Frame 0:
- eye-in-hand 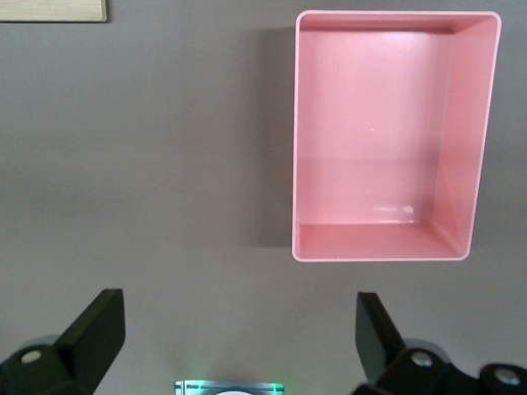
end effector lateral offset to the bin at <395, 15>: Right by 16.5 centimeters.
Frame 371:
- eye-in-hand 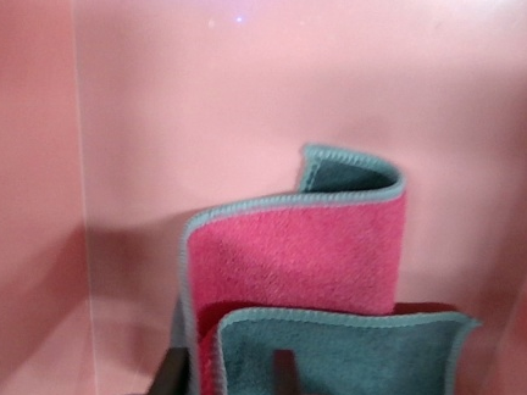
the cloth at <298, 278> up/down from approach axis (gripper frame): Up by 2.2 centimeters.
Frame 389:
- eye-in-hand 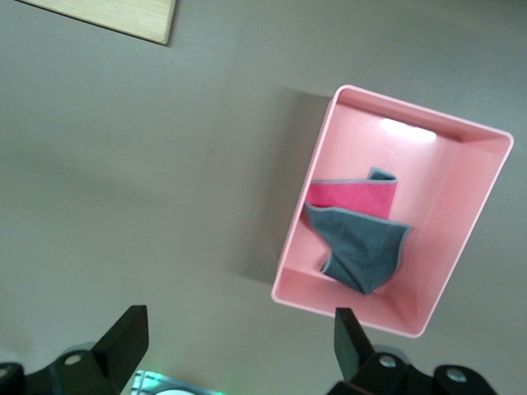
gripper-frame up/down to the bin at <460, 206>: Up by 1.3 centimeters.
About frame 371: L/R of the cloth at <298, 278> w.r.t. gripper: Right.
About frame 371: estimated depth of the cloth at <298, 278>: 21.1 centimeters.
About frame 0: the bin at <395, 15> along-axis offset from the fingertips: 33.3 centimeters.
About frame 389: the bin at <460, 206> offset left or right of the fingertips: Right by 30.4 centimeters.
